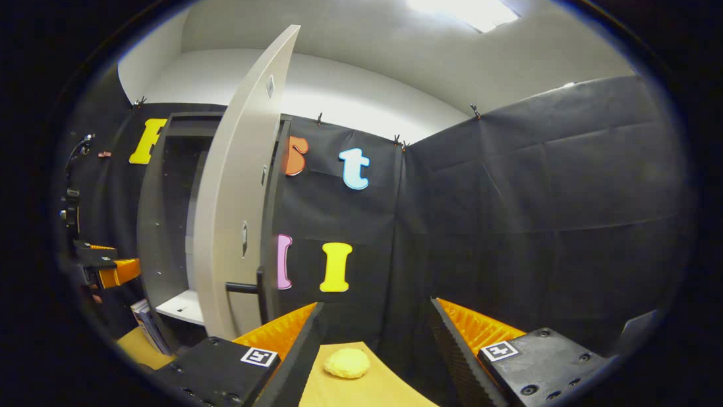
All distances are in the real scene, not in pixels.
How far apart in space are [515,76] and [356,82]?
1526 millimetres

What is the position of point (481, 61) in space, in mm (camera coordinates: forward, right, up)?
(1212, 1025, 1445)

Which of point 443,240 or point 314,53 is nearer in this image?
point 443,240

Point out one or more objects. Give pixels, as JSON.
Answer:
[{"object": "door", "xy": [240, 216]}]

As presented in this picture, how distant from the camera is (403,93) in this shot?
1.70 meters

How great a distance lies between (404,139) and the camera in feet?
4.51

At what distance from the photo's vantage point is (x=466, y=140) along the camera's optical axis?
819mm

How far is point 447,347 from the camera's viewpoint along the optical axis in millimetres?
83

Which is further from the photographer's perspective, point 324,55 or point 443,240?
point 324,55

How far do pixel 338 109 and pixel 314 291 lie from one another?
131.3 centimetres

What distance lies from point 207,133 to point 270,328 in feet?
2.08

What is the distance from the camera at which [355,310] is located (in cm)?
106.5

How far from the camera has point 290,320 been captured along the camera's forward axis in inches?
4.28

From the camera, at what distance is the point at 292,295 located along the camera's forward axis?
36.70 inches

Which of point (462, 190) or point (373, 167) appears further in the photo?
point (373, 167)

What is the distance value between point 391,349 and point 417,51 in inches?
99.21

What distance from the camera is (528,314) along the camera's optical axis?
1.372 feet

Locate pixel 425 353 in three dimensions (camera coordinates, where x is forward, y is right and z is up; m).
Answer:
(0.764, 0.307, -0.858)
